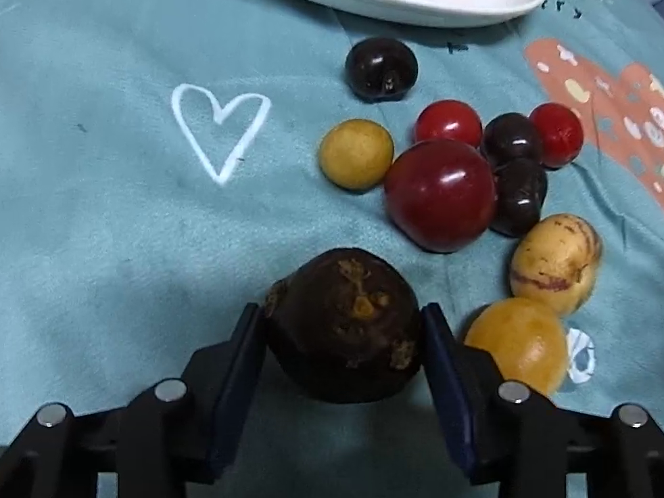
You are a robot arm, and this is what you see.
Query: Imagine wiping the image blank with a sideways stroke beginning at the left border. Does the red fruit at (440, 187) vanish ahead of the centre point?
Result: no
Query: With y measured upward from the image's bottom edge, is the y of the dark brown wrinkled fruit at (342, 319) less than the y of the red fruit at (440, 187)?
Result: yes
